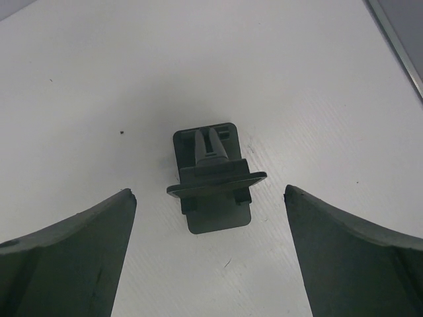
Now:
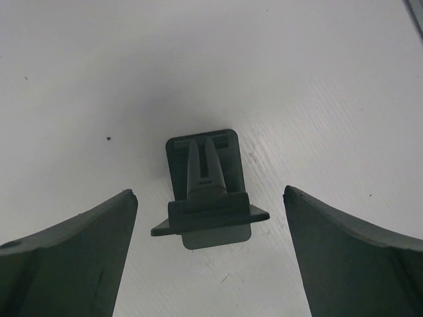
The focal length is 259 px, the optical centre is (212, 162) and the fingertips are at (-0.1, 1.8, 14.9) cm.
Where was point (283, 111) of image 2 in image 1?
[278, 112]
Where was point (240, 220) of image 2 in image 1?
[242, 176]
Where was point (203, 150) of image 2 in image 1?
[207, 135]
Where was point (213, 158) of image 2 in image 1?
[216, 140]
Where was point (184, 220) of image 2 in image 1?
[193, 180]
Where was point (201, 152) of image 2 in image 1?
[206, 138]
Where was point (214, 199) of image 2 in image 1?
[218, 164]
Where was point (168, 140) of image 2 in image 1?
[175, 132]
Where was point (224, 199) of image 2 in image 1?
[227, 164]
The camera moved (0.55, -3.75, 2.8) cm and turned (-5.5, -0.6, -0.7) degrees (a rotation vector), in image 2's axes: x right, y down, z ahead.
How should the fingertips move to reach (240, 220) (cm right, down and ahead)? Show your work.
Match in image 1: (242, 176)
Lens distortion: small
Corrected for the turn = (242, 176) rotated by (5.5, 0.6, 0.7) degrees = (245, 152)
Parallax in y = 152 − 220 = -68 px
Pixels from centre = 152 − 162 = -10 px
Depth = (focal length × move down − pixels from centre × move ahead) ÷ parallax = (259 × (-3.75) − (-10) × 2.8) ÷ (-68) = (-971.25 − (-28)) ÷ (-68) = -943.25 ÷ (-68) = 13.9 cm
Right of the camera = (x − centre x) × depth ÷ focal length = (240 − 212) × 13.9 ÷ 259 = 1.5 cm
Down from the camera = (y − centre y) × depth ÷ focal length = (220 − 162) × 13.9 ÷ 259 = 3.1 cm
Offset = (right, down, depth) − fingertips = (1.5, 3.1, 13.9) − (-0.1, 1.8, 14.9) = (1.6, 1.3, -1.0) cm
Between the fingers? yes
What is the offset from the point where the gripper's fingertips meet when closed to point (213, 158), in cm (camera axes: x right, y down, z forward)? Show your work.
Match in image 1: (216, 140)
Lens distortion: small
Corrected for the turn = (216, 140) rotated by (5.5, 0.6, 0.7) degrees = (219, 115)
Parallax in y = 115 − 158 = -43 px
Pixels from centre = 115 − 162 = -47 px
Depth = (focal length × move down − pixels from centre × move ahead) ÷ parallax = (259 × (-3.75) − (-47) × 2.8) ÷ (-43) = (-971.25 − (-131.6)) ÷ (-43) = -839.65 ÷ (-43) = 19.5 cm
Right of the camera = (x − centre x) × depth ÷ focal length = (213 − 212) × 19.5 ÷ 259 = 0.1 cm
Down from the camera = (y − centre y) × depth ÷ focal length = (158 − 162) × 19.5 ÷ 259 = -0.3 cm
Offset = (right, down, depth) − fingertips = (0.1, -0.3, 19.5) − (-0.1, 1.8, 14.9) = (0.2, -2.1, 4.6) cm
Between the fingers? no
